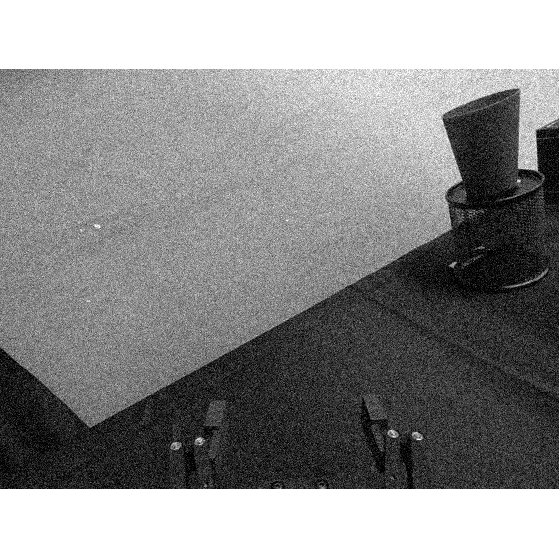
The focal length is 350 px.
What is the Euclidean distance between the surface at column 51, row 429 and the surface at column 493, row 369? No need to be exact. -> The distance of the surface at column 51, row 429 from the surface at column 493, row 369 is about 69 cm.
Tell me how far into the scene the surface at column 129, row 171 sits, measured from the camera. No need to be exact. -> In camera coordinates, the surface at column 129, row 171 has a depth of 58 cm.
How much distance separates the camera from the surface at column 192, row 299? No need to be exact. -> The scene depth at the surface at column 192, row 299 is 69 cm.
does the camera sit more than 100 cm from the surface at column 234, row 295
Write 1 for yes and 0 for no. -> 0
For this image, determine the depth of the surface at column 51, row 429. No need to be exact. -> The depth of the surface at column 51, row 429 is 60 cm.
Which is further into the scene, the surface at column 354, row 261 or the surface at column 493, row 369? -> Between the surface at column 354, row 261 and the surface at column 493, row 369, the object deeper in the scene is the surface at column 354, row 261.
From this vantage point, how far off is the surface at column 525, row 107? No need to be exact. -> The surface at column 525, row 107 has a depth from the camera of 79 cm.
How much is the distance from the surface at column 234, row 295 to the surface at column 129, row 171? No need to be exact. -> The distance separating the surface at column 234, row 295 and the surface at column 129, row 171 is roughly 30 cm.
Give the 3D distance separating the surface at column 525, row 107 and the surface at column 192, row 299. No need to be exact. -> Measured in 3D, the distance from the surface at column 525, row 107 to the surface at column 192, row 299 is 87 cm.
